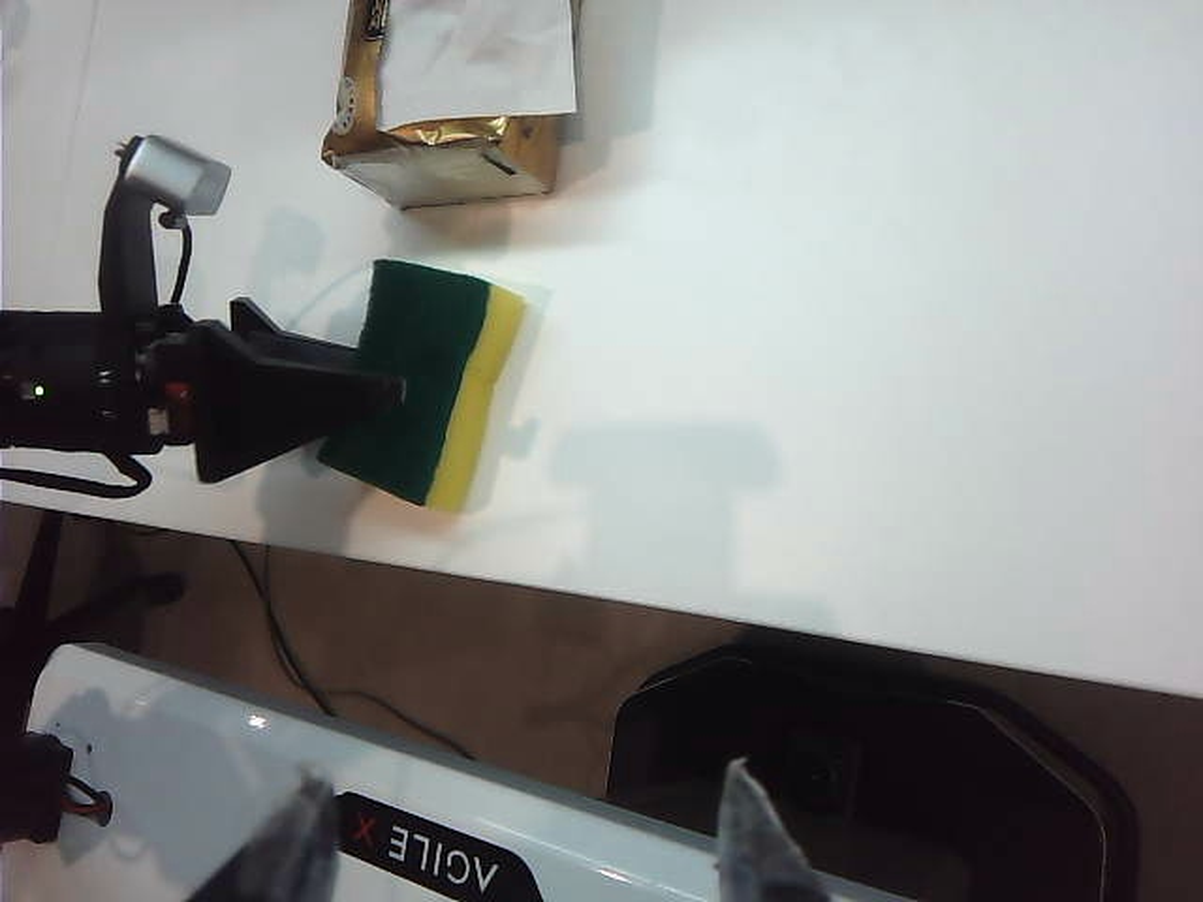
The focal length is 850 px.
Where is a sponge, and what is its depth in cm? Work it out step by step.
Pixel: (433, 386)
Edge pixels: (387, 494), (457, 273)
Size in the image = √((457 − 387)² + (494 − 273)²) = 232 px
Actual size ≈ 10.2 cm
Distance = focal length × actual size / size in the image = 850 × 10.2 / 232 = 37.4 cm
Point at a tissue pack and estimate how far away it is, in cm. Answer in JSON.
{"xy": [452, 96], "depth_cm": 35.2}
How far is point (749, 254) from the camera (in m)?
0.335
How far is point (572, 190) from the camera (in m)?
0.384
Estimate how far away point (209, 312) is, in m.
0.516
